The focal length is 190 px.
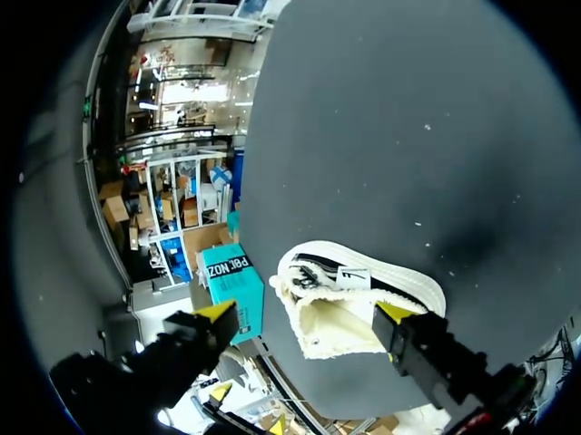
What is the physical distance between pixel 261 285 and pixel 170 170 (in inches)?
90.06

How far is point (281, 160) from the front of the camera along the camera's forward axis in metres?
0.345

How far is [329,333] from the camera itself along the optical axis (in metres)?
0.199

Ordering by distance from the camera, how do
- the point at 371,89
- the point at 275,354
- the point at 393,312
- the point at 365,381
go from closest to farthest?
the point at 393,312
the point at 371,89
the point at 365,381
the point at 275,354

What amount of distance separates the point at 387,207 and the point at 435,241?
0.065m

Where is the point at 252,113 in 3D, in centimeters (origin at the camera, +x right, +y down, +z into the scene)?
(-13.2, -31.3, 42.0)

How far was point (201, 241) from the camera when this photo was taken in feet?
6.886

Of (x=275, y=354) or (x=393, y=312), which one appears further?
(x=275, y=354)

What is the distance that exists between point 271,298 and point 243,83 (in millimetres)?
3157

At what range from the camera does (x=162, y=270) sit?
2.977 m

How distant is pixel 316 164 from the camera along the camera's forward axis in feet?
0.883

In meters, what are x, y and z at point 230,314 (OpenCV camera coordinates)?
(-0.041, 0.047, 0.096)

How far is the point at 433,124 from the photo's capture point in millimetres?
125

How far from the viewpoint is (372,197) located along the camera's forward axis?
0.670 feet

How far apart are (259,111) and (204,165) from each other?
2.369 m

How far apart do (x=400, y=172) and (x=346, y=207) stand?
0.289ft

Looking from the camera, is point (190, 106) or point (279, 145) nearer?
point (279, 145)

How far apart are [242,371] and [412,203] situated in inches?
130.62

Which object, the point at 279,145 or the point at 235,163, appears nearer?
the point at 279,145

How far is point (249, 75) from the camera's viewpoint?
202.5 centimetres

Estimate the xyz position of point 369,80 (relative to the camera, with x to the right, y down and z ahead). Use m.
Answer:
(0.079, -0.181, 0.162)

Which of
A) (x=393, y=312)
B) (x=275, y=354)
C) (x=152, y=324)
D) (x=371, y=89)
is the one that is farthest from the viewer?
(x=152, y=324)

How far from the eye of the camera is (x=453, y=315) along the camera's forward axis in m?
0.137
